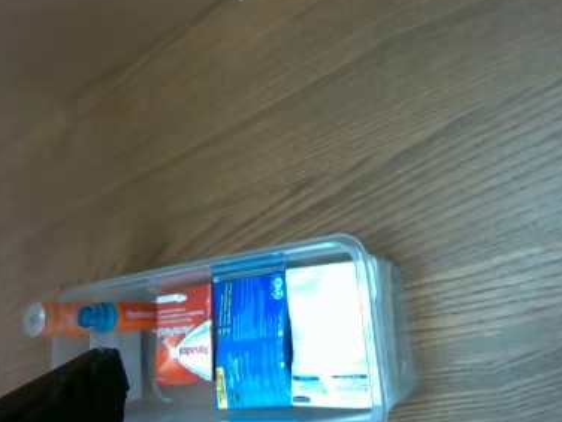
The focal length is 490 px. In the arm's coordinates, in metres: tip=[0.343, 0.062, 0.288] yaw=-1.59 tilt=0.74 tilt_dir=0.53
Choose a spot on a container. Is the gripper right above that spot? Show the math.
Container: pixel (175, 418)
Where the gripper would land: (521, 313)
Error right in the image ≈ -0.301 m
Error up in the image ≈ -0.101 m
Image right, in the arm's axes = (cos(yaw), sin(yaw)) = (cos(-1.59), sin(-1.59)) = (-0.019, -1.000)
Image up, in the arm's axes = (-sin(yaw), cos(yaw)) = (1.000, -0.019)
Move = error right × image right + error up × image up = -0.301 × (-0.019, -1.000) + (-0.101) × (1.000, -0.019) = (-0.095, 0.303) m
Target = tip + move = (0.343, 0.062) + (-0.095, 0.303) = (0.248, 0.365) m
Distance to move = √((-0.095)² + 0.303²) = 0.318 m
Lined up (within 0.02 m)? 0.318 ≥ 0.02, so no
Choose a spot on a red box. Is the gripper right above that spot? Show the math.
Red box: pixel (184, 304)
Where the gripper would land: (521, 313)
Error right in the image ≈ -0.304 m
Error up in the image ≈ 0.001 m
Image right, in the arm's axes = (cos(yaw), sin(yaw)) = (cos(-1.59), sin(-1.59)) = (-0.019, -1.000)
Image up, in the arm's axes = (-sin(yaw), cos(yaw)) = (1.000, -0.019)
Move = error right × image right + error up × image up = -0.304 × (-0.019, -1.000) + 0.001 × (1.000, -0.019) = (0.007, 0.304) m
Target = tip + move = (0.343, 0.062) + (0.007, 0.304) = (0.350, 0.366) m
Distance to move = √(0.007² + 0.304²) = 0.304 m
Lined up (within 0.02 m)? 0.304 ≥ 0.02, so no
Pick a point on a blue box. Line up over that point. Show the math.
Blue box: pixel (251, 317)
Where the gripper would land: (521, 313)
Error right in the image ≈ -0.218 m
Error up in the image ≈ -0.008 m
Image right, in the arm's axes = (cos(yaw), sin(yaw)) = (cos(-1.59), sin(-1.59)) = (-0.019, -1.000)
Image up, in the arm's axes = (-sin(yaw), cos(yaw)) = (1.000, -0.019)
Move = error right × image right + error up × image up = -0.218 × (-0.019, -1.000) + (-0.008) × (1.000, -0.019) = (-0.004, 0.218) m
Target = tip + move = (0.343, 0.062) + (-0.004, 0.218) = (0.339, 0.280) m
Distance to move = √((-0.004)² + 0.218²) = 0.218 m
Lined up to begin with (within 0.02 m)? 0.218 ≥ 0.02, so no
